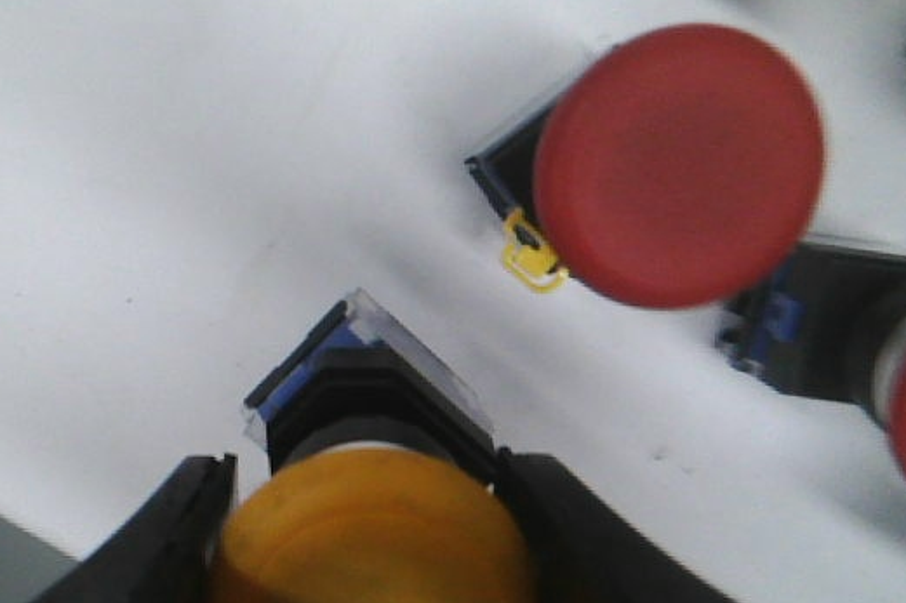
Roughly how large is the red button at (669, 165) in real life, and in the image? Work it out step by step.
True span ≈ 3.8 cm
Opposite edges: (534, 165), (823, 165)
Span in the image = 823 − 534 = 289 px
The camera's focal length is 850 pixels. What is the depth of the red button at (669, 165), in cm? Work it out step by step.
Depth = focal length × true span / span in the image = 850 × 3.8 / 289 = 11.2 cm
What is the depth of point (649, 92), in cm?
11.2
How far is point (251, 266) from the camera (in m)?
0.198
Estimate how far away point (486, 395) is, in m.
0.204
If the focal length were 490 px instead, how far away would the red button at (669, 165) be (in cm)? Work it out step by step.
Depth = focal length × true span / span in the image = 490 × 3.8 / 289 = 6.4 cm
